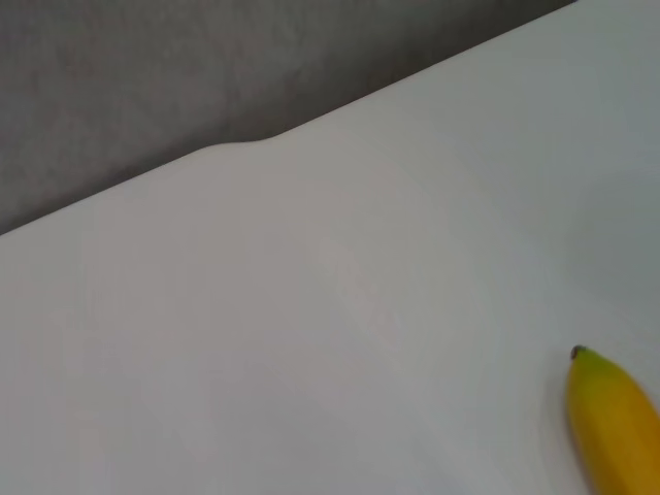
Point (442, 467) has a depth from the camera of 0.290 meters.
The camera is separated from point (255, 226) by 0.417 meters.
A string stretched from point (105, 294) to point (23, 464) would measure 0.111 meters.
Measured from the camera, point (137, 188) sits behind point (23, 464) by 0.139 meters.
The distance from the camera to point (180, 219) is 0.435 meters.
In this image, the depth of point (105, 294) is roughly 0.399 meters.
The estimated distance from point (255, 226) to point (222, 242) is 0.024 meters.
